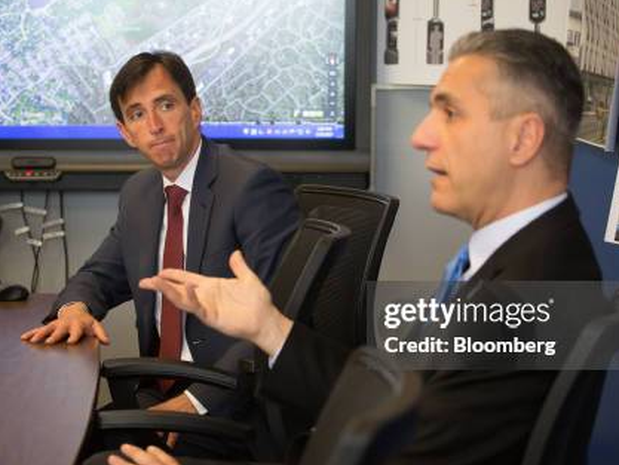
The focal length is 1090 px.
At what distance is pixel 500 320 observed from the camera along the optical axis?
1502 mm

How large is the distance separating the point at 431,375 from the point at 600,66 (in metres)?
2.01

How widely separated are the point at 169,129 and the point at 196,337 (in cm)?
56

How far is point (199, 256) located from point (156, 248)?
148 millimetres

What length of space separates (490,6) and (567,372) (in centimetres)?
330

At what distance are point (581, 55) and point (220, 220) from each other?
147 centimetres

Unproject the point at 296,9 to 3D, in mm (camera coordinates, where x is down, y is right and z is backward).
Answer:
(-905, -54, -4431)

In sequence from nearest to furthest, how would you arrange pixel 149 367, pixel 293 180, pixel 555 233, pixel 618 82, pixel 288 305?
1. pixel 555 233
2. pixel 288 305
3. pixel 149 367
4. pixel 618 82
5. pixel 293 180

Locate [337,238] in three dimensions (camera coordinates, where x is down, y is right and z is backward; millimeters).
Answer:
(11, 51, -1963)

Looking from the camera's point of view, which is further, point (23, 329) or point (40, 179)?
point (40, 179)

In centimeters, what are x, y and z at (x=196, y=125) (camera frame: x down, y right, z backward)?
(-30, -31, -303)

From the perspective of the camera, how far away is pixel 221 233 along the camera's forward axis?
291 centimetres

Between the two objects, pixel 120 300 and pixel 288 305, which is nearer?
pixel 288 305

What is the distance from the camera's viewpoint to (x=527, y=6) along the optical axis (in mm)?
4397

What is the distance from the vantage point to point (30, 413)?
1935 mm

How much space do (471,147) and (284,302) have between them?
0.72 metres

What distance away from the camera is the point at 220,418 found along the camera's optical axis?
2314mm

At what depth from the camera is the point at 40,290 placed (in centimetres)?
468

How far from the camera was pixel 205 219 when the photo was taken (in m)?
2.92

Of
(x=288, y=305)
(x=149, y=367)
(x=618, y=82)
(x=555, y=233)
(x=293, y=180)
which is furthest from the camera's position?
(x=293, y=180)

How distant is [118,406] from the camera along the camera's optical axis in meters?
2.64

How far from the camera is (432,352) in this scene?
1637mm
